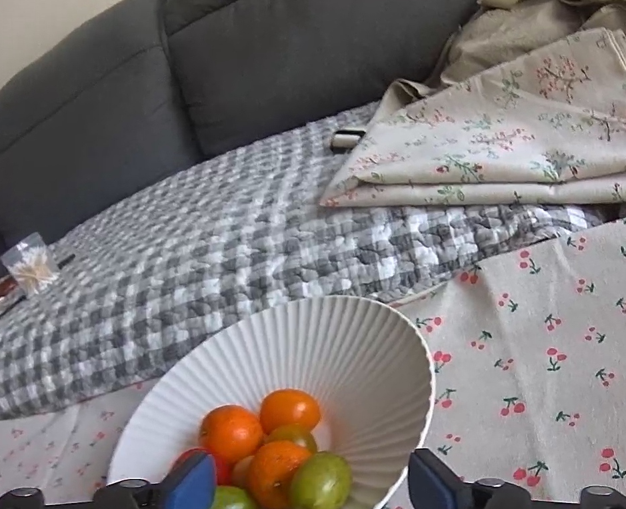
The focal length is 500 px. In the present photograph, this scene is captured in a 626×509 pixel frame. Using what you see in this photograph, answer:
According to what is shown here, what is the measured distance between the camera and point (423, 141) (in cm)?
46.8

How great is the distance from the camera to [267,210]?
0.499m

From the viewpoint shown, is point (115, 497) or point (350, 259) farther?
point (350, 259)

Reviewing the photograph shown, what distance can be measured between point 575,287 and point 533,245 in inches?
1.78

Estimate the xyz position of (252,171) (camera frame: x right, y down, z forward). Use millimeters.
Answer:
(-86, -119, 703)

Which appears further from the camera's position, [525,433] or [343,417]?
[343,417]

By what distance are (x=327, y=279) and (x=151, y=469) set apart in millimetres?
194

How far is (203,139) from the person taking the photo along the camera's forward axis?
0.912 metres

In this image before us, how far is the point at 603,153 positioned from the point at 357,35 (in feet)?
1.694

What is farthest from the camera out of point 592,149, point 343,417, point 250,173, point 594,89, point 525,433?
point 250,173

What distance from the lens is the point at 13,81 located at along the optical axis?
1.044 meters

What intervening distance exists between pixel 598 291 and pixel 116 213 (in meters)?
0.784

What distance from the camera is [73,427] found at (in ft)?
1.415

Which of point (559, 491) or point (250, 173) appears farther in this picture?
point (250, 173)

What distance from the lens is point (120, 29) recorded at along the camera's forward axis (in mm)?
914

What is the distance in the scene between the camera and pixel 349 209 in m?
0.433

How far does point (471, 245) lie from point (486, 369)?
107mm

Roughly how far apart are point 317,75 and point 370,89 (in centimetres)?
9.0

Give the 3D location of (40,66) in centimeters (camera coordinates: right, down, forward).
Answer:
(-63.1, -47.1, 99.5)

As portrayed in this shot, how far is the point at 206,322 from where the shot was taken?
416 mm

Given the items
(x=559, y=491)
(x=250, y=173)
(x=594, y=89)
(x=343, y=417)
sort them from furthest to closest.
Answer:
(x=250, y=173), (x=594, y=89), (x=343, y=417), (x=559, y=491)

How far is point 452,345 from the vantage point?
316 mm

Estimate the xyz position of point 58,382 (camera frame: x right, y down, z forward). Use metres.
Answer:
(-0.268, 0.125, 0.462)
